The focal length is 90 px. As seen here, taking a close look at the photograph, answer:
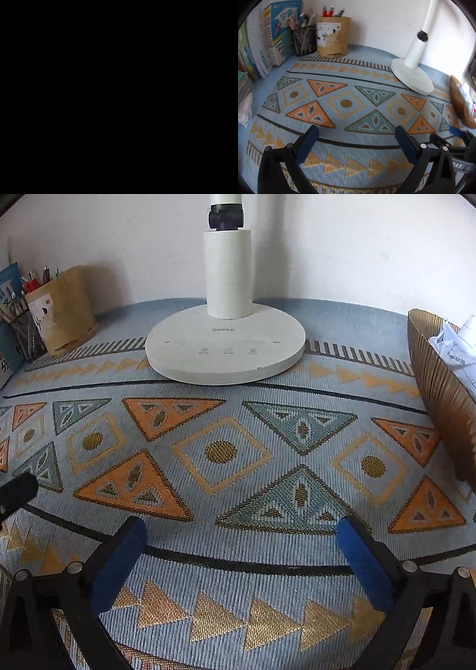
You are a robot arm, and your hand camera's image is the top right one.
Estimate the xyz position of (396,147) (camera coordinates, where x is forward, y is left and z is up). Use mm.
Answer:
(110, -58, -68)

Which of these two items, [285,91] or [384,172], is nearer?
[384,172]

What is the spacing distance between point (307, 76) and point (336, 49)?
0.107 m

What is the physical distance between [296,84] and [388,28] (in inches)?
12.16

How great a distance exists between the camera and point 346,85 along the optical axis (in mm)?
171

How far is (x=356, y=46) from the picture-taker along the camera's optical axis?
0.925ft

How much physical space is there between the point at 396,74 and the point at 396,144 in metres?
0.166

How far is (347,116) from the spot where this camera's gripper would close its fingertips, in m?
0.016

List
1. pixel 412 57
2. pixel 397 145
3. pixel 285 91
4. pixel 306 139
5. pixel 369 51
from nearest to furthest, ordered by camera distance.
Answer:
1. pixel 306 139
2. pixel 397 145
3. pixel 285 91
4. pixel 412 57
5. pixel 369 51

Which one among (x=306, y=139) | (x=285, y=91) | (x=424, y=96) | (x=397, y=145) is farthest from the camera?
(x=424, y=96)

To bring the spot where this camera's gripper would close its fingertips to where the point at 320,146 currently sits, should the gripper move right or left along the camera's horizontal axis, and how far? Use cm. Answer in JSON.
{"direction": "left", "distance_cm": 4.5}

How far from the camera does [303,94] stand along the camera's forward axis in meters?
0.145

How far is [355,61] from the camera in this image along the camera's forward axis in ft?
0.766

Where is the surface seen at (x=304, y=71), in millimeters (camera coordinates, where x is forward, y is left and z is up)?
(185, 122, 68)

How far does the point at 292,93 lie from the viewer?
5.57 inches

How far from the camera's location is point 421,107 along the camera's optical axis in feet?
0.542

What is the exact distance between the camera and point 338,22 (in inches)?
6.07

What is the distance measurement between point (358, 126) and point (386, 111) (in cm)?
5.5

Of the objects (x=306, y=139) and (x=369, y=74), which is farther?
(x=369, y=74)

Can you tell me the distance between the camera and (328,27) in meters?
0.160

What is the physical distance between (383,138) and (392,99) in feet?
0.260

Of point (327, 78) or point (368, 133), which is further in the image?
point (327, 78)

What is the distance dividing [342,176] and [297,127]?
90 mm

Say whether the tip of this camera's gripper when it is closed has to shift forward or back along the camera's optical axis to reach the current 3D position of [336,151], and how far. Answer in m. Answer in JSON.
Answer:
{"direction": "back", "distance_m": 0.031}

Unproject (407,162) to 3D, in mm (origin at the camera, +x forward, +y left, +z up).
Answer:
(95, -75, -91)

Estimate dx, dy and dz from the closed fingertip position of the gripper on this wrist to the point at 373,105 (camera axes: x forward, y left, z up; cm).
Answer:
(2.2, -3.0, 2.6)

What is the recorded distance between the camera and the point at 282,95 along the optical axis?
134 millimetres
